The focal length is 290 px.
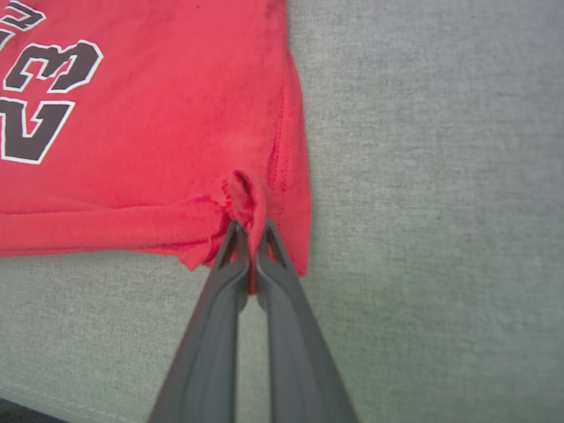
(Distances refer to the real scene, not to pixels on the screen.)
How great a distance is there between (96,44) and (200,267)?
165 millimetres

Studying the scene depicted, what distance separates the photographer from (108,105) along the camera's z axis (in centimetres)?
15.9

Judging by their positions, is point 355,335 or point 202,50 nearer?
point 355,335

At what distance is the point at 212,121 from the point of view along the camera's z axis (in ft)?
0.485

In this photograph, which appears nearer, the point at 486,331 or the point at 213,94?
the point at 486,331

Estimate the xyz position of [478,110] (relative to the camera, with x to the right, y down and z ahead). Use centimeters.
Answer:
(8.9, -4.6, 13.7)

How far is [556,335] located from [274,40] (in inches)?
7.08

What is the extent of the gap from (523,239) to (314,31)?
0.141 metres

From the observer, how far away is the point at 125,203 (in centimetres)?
14.2

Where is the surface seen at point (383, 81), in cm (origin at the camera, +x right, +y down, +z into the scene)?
(5.0, -6.3, 14.5)

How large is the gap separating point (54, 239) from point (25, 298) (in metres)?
0.038

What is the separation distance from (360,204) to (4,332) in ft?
0.651

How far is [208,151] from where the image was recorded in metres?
0.144

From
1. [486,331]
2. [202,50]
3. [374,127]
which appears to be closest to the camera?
[486,331]

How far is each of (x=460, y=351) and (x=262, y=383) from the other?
77mm

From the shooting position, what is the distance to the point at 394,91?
14.3 cm

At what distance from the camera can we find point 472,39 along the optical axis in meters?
0.148

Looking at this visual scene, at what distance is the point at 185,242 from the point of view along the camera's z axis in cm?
13.3

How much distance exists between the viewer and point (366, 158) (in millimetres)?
135

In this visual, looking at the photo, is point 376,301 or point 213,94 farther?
point 213,94

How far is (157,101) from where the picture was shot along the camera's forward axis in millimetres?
156

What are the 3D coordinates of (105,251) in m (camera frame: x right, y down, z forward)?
(-0.092, 0.021, 0.140)

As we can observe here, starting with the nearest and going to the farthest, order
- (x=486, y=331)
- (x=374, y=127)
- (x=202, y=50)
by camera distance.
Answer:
(x=486, y=331), (x=374, y=127), (x=202, y=50)
